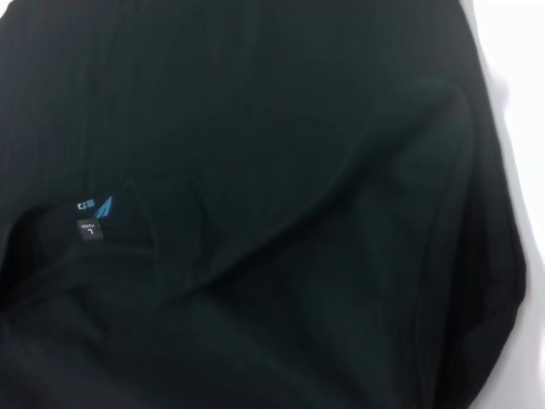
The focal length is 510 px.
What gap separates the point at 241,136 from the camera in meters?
0.30

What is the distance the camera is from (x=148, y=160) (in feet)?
1.14

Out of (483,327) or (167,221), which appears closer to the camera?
(483,327)

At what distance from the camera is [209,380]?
0.864 feet

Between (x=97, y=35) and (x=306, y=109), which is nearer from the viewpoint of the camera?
(x=306, y=109)

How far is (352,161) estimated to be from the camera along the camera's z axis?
0.827 ft

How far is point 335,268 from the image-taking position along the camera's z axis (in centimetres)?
24.2

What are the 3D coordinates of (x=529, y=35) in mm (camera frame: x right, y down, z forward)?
(109, -74, 225)

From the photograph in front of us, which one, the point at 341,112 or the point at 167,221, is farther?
the point at 167,221

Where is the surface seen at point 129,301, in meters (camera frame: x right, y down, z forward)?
(-0.090, 0.058, 0.315)

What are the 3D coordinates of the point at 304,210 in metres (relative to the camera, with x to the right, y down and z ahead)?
(0.014, 0.002, 0.261)

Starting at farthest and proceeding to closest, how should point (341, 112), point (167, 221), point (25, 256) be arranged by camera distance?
point (25, 256), point (167, 221), point (341, 112)

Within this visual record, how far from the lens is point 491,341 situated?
0.653 ft

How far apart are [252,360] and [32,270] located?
0.21 m

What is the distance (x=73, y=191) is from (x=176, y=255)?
129mm

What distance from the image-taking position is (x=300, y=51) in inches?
11.72

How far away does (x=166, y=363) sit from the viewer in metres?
0.28

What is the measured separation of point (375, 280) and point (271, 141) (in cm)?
10.4

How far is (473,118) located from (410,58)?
0.159 ft

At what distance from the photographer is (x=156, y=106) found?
361 mm

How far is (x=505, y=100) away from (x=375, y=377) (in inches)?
5.11

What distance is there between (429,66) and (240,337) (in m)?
0.16

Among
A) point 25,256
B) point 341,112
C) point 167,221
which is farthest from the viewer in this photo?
point 25,256
